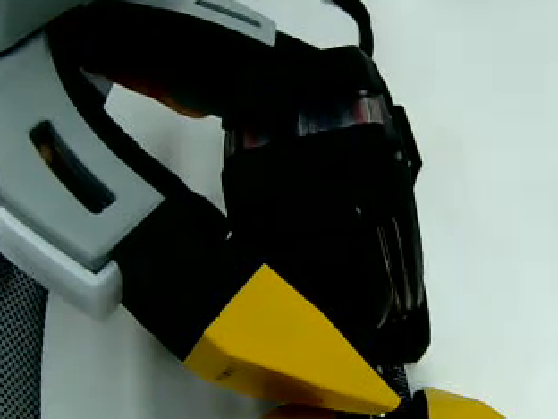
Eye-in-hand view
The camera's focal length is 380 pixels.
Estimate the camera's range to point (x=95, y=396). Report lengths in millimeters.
161 millimeters

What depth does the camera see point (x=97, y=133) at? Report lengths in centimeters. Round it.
8 centimeters

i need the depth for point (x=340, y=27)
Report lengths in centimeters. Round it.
25 centimeters

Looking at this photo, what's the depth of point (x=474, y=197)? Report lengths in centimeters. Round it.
15 centimeters

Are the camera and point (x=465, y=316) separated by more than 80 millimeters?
yes

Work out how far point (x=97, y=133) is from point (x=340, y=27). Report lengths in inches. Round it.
9 inches

